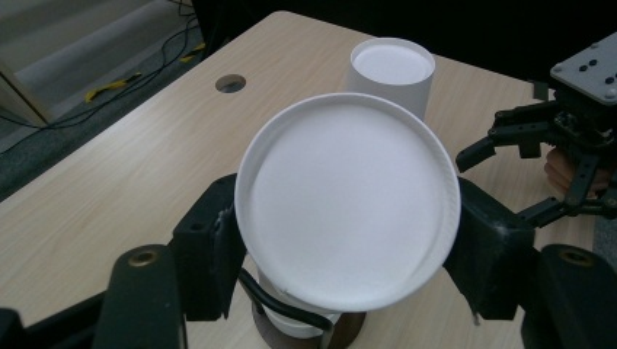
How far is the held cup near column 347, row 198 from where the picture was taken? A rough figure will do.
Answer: 3 inches
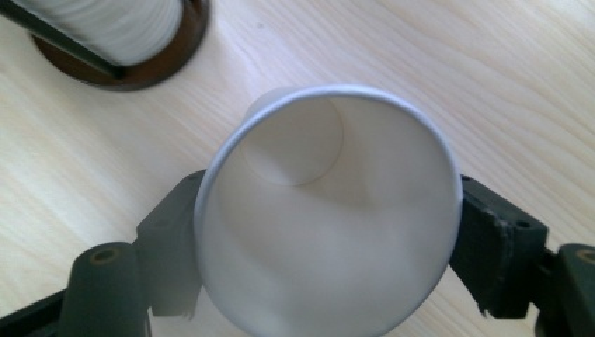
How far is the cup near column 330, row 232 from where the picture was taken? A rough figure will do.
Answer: 5 inches
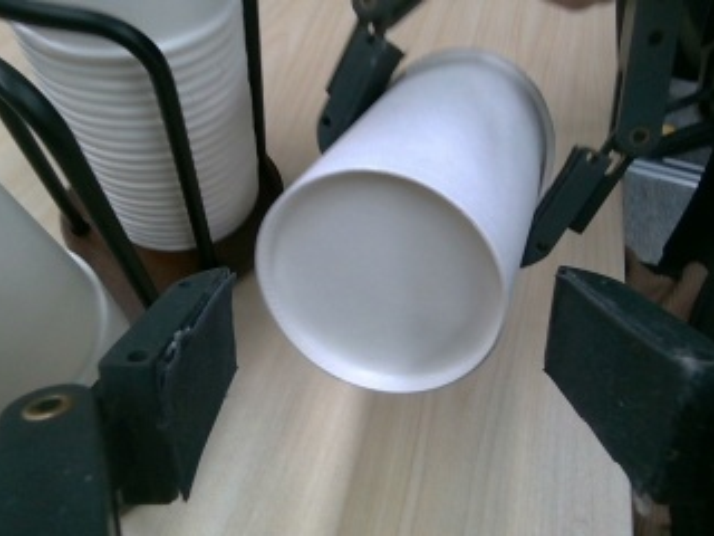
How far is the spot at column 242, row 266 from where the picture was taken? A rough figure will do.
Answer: 9 inches
